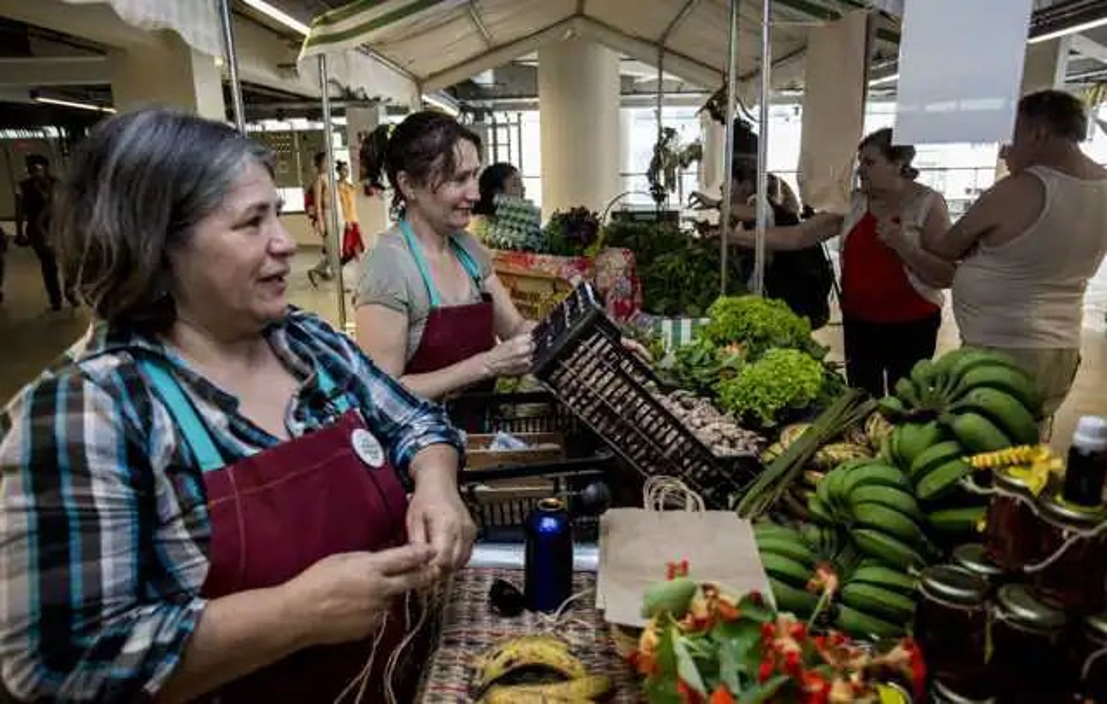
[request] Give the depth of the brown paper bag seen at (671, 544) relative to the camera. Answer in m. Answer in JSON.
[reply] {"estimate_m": 1.44}
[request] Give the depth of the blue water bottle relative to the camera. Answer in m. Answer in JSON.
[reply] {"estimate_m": 1.49}
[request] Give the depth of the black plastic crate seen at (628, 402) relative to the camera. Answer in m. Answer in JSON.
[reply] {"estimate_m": 1.78}
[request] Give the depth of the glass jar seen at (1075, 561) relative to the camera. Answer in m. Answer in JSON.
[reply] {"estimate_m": 1.06}
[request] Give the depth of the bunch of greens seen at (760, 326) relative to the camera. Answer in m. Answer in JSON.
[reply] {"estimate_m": 2.52}
